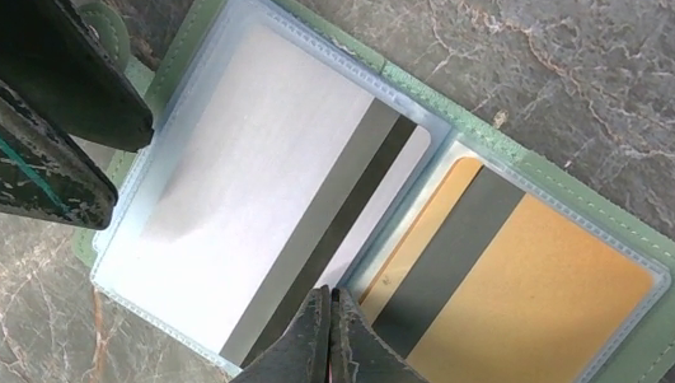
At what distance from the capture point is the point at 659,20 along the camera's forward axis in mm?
134

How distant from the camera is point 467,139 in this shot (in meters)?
0.14

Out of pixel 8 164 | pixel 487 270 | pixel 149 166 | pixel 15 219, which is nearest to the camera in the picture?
pixel 8 164

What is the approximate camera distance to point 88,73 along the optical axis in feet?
0.46

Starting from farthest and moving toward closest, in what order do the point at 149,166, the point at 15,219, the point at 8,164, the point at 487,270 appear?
the point at 15,219, the point at 149,166, the point at 487,270, the point at 8,164

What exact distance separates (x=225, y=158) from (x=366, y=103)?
4.2 centimetres

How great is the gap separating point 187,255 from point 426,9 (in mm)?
94

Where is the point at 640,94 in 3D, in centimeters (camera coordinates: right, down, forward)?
(7.4, -2.3, 13.5)

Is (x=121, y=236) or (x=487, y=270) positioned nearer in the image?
(x=487, y=270)

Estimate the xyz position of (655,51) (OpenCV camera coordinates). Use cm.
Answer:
(7.6, -3.3, 13.4)

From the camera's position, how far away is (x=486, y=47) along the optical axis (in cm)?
14.5

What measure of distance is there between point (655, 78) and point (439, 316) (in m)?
0.08

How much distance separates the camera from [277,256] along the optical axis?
15.1cm

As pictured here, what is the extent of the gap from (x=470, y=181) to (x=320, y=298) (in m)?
0.05

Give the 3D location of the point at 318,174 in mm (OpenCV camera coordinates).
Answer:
(-5, -4, 146)

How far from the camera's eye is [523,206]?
136 mm

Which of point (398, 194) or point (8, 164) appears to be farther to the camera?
point (398, 194)

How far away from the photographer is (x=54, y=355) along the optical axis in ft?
0.62

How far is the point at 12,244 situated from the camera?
0.631ft

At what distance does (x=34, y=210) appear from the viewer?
0.13 meters

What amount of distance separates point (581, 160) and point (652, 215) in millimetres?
22

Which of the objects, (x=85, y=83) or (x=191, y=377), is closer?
(x=85, y=83)

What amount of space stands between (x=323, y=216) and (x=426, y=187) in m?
0.03
